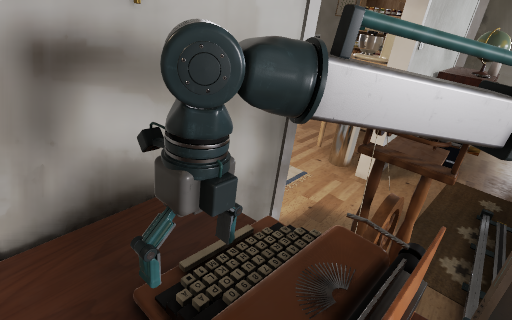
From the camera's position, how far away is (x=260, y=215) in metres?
1.239

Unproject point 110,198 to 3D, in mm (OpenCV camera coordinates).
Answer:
(-303, 80, 657)

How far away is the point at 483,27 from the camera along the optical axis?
501.5 centimetres

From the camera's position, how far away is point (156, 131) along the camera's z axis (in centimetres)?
37.7

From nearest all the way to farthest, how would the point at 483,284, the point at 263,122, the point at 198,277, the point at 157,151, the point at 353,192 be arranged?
the point at 198,277, the point at 157,151, the point at 263,122, the point at 483,284, the point at 353,192

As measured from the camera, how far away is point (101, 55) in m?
0.539

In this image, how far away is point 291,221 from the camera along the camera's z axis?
1.969 metres

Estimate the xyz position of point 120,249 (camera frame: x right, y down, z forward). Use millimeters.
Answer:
(-237, 156, 552)

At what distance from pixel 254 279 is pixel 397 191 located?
7.814 feet

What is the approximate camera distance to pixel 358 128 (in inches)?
105.71

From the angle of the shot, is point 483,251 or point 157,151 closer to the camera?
point 157,151

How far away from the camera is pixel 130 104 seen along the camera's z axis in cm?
61.6

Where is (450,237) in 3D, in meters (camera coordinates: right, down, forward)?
(1.248, 0.497, 2.026)

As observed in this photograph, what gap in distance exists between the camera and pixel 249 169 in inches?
41.43

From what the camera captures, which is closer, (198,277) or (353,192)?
(198,277)

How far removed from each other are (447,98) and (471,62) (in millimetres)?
6150

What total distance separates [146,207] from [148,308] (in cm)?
27.4

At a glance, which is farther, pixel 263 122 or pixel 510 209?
pixel 510 209

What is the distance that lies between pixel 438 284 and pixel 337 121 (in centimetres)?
171.4

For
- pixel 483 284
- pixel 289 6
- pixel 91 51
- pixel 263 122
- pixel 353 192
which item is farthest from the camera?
pixel 353 192

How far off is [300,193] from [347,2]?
5286 millimetres

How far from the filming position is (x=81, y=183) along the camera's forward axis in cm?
59.4

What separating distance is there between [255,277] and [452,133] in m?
0.304
